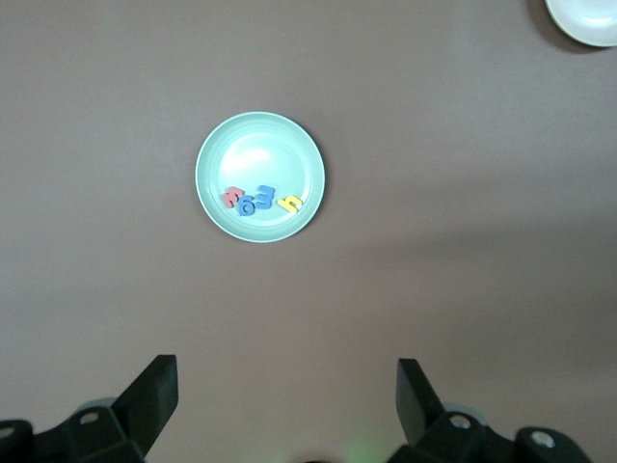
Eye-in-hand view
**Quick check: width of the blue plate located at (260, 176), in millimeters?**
Looks like 198 millimeters.

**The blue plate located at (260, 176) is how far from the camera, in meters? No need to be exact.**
0.59 meters or so.

